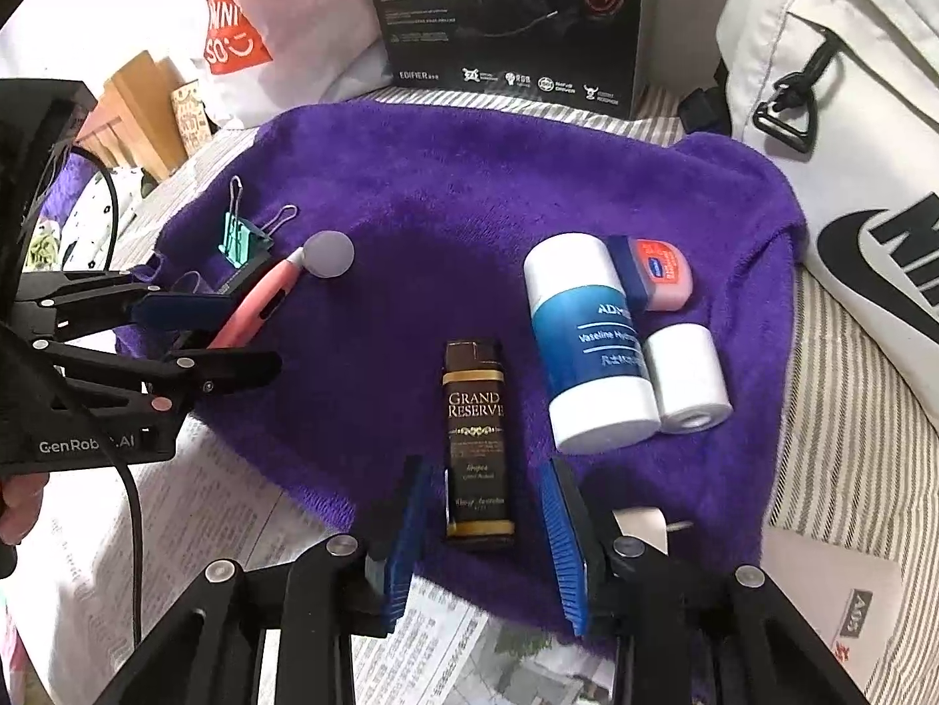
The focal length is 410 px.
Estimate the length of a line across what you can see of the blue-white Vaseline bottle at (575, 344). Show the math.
Real span: about 3.3 cm
Opposite edges: (540, 352), (635, 331)
Apparent span = sqrt((635 - 540)^2 + (352 - 331)^2) = 97 px
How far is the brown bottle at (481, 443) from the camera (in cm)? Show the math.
Real span: about 2.0 cm
Opposite edges: (446, 445), (504, 443)
Apparent span = sqrt((504 - 446)^2 + (445 - 443)^2) = 58 px
Depth = focal length * real span / apparent span = 410 * 2.0 / 58 = 14.1 cm
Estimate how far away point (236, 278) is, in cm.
19.2
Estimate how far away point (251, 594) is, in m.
0.064
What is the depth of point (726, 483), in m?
0.112
